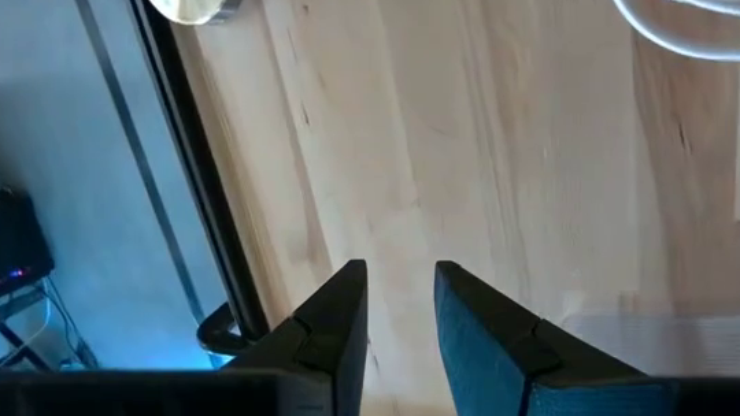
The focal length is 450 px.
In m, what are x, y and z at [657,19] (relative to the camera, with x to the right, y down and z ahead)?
(0.143, -0.094, 0.221)

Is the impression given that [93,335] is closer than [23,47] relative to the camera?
No

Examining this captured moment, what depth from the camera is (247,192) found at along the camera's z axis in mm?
386

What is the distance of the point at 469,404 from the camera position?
0.271ft

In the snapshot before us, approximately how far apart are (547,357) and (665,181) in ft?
0.761

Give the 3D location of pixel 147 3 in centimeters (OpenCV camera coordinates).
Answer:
(-17.4, -16.0, 34.4)

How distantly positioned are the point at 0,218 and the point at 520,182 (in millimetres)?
2672

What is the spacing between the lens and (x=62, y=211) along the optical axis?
2153 millimetres

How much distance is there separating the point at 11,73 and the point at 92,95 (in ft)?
1.776

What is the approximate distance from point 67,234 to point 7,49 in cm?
88.2

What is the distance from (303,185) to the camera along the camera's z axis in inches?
14.04

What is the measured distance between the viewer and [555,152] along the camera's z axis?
0.264m

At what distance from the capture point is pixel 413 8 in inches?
10.66

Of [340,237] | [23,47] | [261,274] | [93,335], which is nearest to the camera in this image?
[340,237]

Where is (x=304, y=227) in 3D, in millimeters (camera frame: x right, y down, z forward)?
(-55, 17, 372)

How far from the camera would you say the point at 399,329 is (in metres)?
0.366

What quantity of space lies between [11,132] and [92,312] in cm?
100.3

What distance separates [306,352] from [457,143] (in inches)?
9.61

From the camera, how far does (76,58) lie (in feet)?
5.668

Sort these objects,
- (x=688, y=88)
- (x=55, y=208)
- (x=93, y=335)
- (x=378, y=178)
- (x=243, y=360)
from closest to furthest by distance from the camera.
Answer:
(x=243, y=360)
(x=688, y=88)
(x=378, y=178)
(x=55, y=208)
(x=93, y=335)

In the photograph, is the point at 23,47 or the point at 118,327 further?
the point at 118,327

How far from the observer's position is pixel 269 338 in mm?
67

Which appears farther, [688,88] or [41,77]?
[41,77]
